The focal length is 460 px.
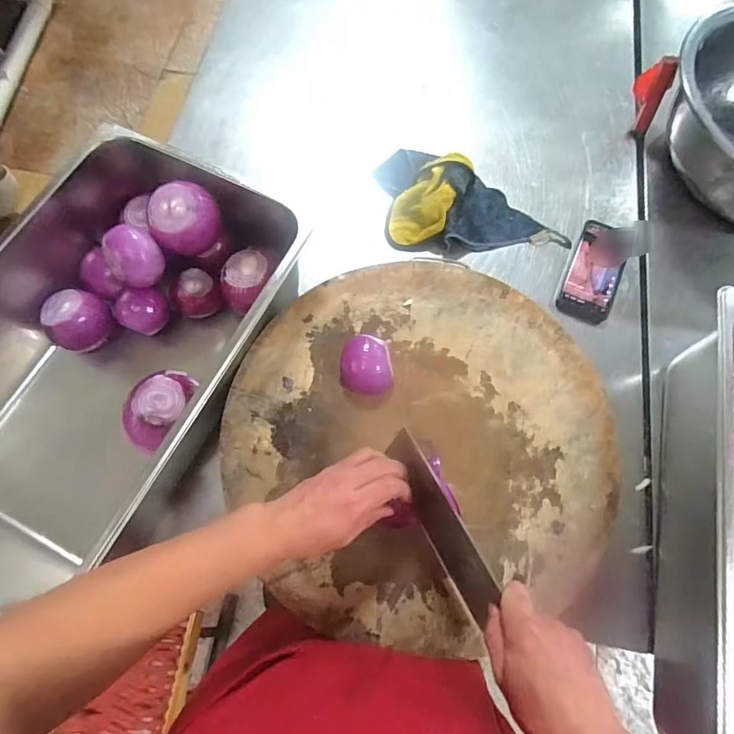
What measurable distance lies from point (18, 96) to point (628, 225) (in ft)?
7.341

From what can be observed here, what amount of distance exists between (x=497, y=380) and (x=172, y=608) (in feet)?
1.370

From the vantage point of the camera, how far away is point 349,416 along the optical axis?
0.554m

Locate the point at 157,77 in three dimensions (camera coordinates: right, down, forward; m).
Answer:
(-0.839, -1.157, 1.834)

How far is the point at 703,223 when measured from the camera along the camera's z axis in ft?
2.470

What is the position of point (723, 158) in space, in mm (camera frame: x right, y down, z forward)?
(517, -303, 664)

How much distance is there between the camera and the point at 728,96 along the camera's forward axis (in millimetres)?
793

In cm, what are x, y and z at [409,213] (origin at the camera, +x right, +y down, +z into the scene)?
(6.7, -24.2, 72.4)

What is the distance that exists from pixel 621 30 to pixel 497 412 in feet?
2.953

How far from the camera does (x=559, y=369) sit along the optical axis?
0.574 m

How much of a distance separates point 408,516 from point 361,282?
1.005 feet

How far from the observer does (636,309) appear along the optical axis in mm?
694

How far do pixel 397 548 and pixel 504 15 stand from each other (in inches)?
40.03

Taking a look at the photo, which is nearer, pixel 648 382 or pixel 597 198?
pixel 648 382

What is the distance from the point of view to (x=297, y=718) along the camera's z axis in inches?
11.64

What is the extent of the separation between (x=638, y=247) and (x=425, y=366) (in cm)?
43.4

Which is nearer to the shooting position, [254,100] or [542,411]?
[542,411]

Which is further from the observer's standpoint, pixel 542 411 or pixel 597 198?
pixel 597 198

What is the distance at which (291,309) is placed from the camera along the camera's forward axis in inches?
23.76

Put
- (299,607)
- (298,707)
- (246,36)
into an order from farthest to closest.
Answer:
(246,36), (299,607), (298,707)

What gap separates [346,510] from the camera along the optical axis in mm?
441

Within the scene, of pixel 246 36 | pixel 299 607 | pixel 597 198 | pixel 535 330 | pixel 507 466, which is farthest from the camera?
pixel 246 36

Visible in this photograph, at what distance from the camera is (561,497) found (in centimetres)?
52.7
